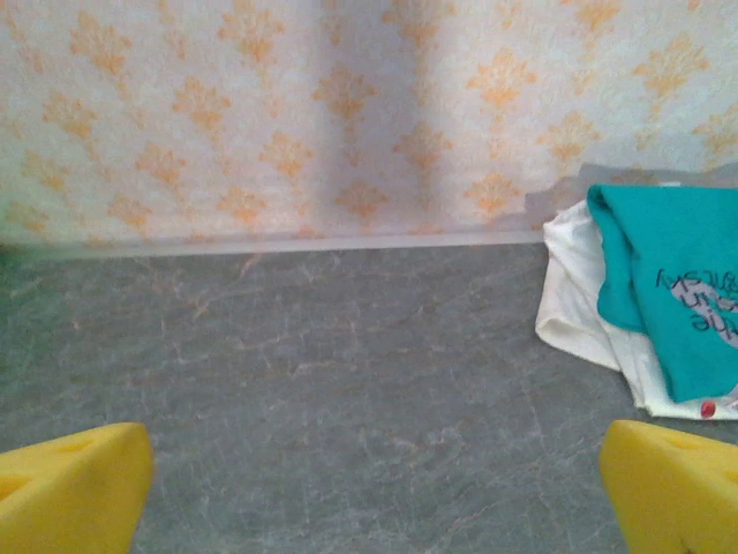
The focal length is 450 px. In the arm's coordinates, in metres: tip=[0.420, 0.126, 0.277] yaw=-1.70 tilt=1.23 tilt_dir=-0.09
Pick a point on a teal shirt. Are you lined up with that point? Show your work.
Teal shirt: at (670, 237)
Where the gripper would land if lowered straight down: below the image
Offset right in the image ~ 0.235 m
Offset up in the image ~ 0.251 m
Image right, in the arm's axes = (cos(yaw), sin(yaw)) = (cos(-1.70), sin(-1.70)) = (-0.129, -0.992)
Image up, in the arm's axes = (-sin(yaw), cos(yaw)) = (0.992, -0.129)
Move = offset right * image right + offset up * image up = 0.235 * (-0.129, -0.992) + 0.251 * (0.992, -0.129) = (0.219, -0.265) m
Goal = tip + move = (0.420, 0.126) + (0.219, -0.265) = (0.639, -0.139) m
Distance to move = sqrt(0.219**2 + (-0.265)**2) = 0.344 m
Lined up (within 0.02 m)? 0.344 >= 0.02, so no
